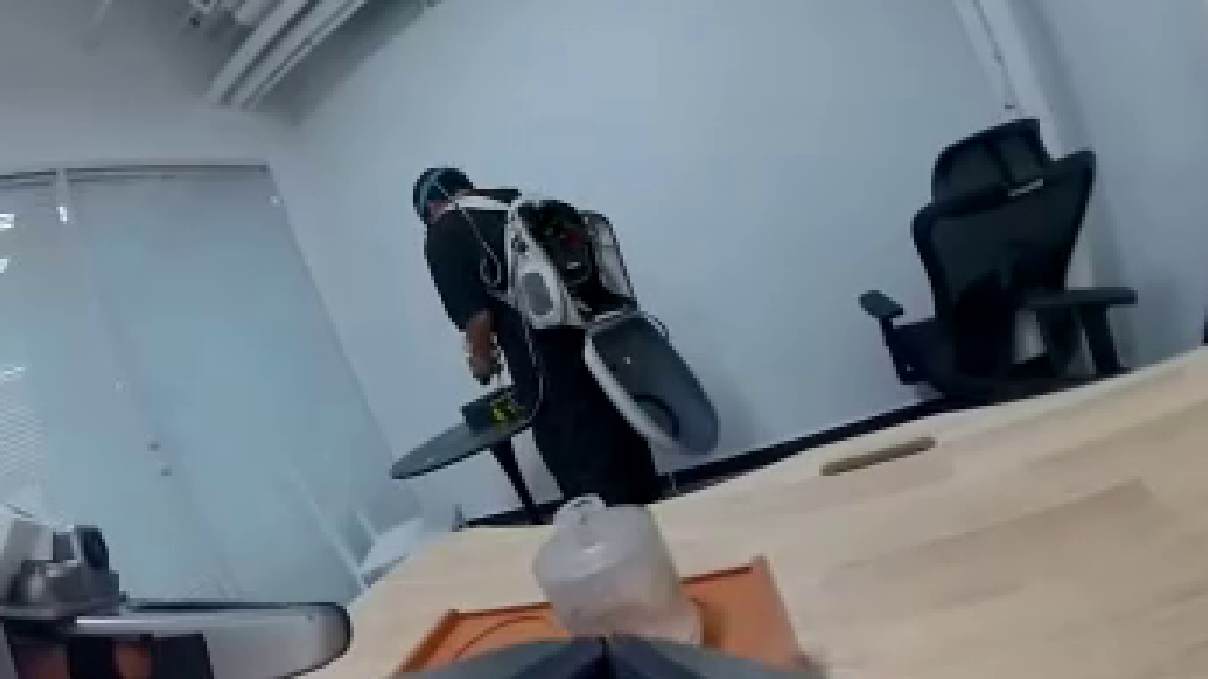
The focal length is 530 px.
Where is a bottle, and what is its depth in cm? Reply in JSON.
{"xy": [607, 575], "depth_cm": 23.8}
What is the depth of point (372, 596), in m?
0.68
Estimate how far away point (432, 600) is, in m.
0.61
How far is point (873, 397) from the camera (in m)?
1.94
